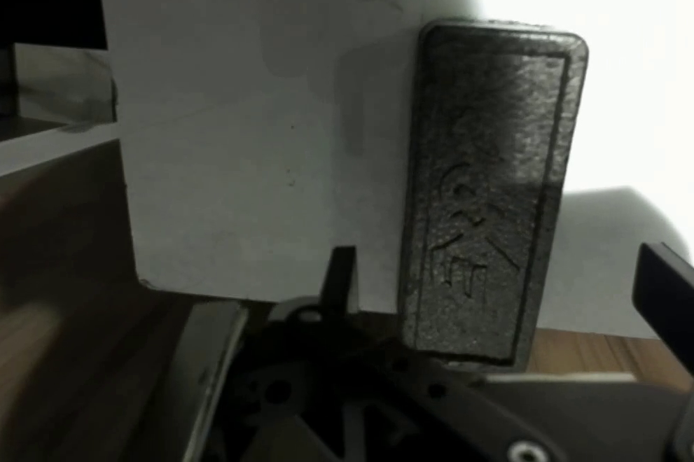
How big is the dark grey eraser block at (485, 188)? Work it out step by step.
Actual size ≈ 12.7 cm
Edge pixels: (464, 362), (506, 23)
Apparent size = √((506 - 464)² + (362 - 23)²) = 342 px
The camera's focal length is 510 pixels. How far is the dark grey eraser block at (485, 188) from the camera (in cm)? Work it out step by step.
Depth = focal length · actual size / apparent size = 510 · 12.7 / 342 = 18.9 cm
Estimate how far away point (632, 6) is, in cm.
17.5
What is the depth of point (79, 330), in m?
0.44
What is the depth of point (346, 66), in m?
0.19
